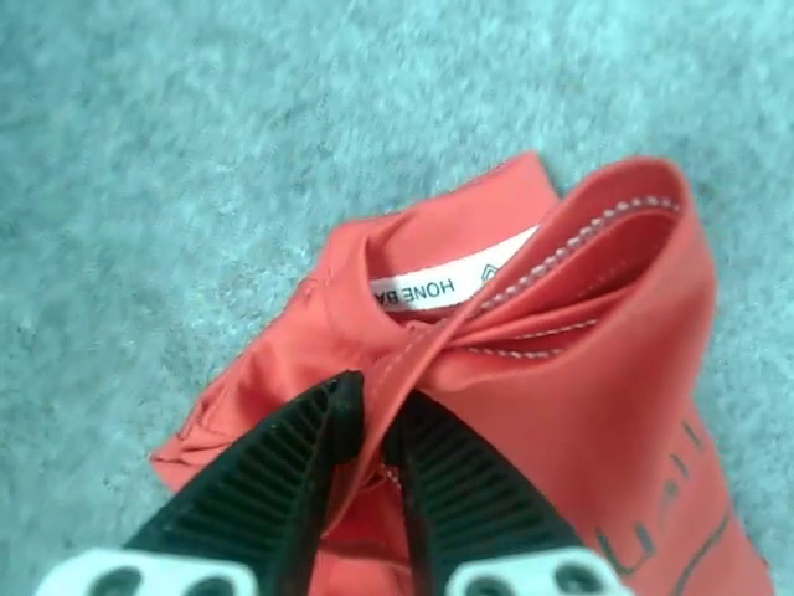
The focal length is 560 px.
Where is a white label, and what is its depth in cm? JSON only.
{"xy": [436, 287], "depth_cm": 13.7}
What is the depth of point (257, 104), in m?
0.138
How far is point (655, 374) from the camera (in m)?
0.140
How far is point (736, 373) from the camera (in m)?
0.166
